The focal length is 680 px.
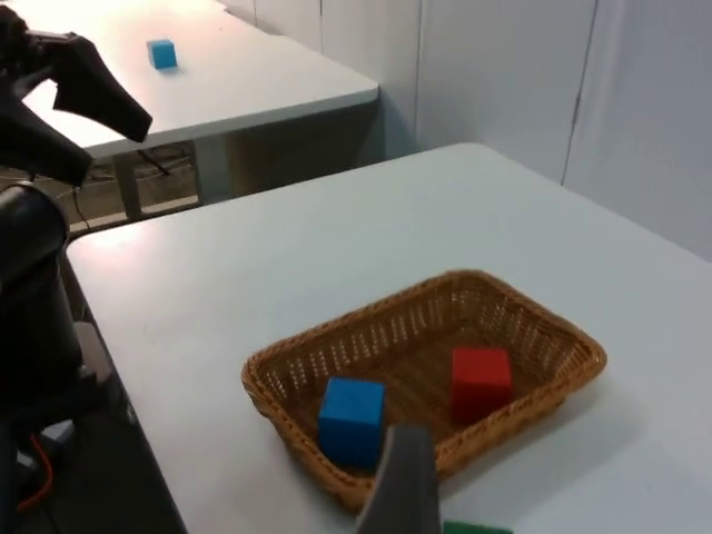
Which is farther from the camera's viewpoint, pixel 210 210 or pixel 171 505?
pixel 210 210

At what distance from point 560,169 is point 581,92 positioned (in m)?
0.123

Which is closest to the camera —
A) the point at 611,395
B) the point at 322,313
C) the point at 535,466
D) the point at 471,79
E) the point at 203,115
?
the point at 535,466

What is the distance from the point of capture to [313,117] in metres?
1.505

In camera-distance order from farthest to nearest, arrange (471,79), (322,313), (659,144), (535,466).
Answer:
(471,79) → (659,144) → (322,313) → (535,466)

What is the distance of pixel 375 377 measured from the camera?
26.14 inches

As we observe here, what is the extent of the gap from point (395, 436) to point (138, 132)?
425 mm

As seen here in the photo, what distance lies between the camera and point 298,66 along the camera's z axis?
1.550 metres

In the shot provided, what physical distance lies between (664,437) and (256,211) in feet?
1.969

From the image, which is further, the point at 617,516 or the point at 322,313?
the point at 322,313

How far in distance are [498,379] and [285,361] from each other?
19.1cm

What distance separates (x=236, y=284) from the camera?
81.2 cm

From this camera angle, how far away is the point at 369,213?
96.5cm

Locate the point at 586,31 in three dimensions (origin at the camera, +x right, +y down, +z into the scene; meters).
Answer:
(0.307, -0.337, 0.906)

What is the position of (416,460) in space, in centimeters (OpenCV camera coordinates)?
(0.9, 2.5, 9.8)

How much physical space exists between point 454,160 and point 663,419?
0.602m

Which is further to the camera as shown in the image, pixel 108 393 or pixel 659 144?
pixel 659 144

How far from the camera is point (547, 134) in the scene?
3.367 feet

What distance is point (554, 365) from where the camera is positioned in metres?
0.654

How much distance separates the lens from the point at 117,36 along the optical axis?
1761 mm

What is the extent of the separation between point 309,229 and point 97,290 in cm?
28.3

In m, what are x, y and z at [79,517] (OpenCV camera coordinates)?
(-0.579, 0.488, 1.442)

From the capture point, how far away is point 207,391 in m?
0.659
